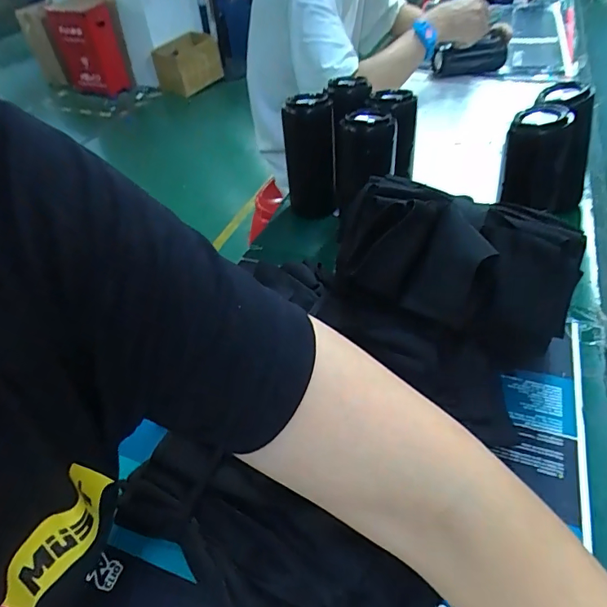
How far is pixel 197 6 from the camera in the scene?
222.1 centimetres

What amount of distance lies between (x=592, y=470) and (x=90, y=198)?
385 millimetres

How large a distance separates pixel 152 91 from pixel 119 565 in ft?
7.362

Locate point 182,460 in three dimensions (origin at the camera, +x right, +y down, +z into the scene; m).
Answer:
(-0.085, 0.110, 0.322)

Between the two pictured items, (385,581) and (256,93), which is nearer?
(385,581)

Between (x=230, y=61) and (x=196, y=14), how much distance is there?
432mm

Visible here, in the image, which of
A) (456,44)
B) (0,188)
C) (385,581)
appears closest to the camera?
(0,188)

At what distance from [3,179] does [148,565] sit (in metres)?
0.285

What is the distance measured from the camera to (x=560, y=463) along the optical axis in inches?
13.96

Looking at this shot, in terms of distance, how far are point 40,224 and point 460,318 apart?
284 millimetres

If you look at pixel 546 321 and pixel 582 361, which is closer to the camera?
pixel 546 321

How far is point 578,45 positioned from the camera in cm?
106.2

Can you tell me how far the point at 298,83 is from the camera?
2.702 feet

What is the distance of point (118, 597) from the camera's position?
0.310 metres

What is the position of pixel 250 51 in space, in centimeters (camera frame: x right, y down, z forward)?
(-11.9, -56.3, 102.2)

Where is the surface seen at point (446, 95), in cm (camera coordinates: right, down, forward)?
(24.6, -35.6, 78.4)

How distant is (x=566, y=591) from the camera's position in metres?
0.194

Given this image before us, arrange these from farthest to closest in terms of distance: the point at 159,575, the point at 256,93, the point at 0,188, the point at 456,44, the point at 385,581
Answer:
1. the point at 256,93
2. the point at 456,44
3. the point at 159,575
4. the point at 385,581
5. the point at 0,188

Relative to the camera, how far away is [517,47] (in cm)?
85.2

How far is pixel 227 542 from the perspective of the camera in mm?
292

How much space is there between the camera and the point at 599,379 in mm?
402

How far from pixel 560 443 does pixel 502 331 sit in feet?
0.359

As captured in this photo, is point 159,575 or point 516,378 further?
point 516,378
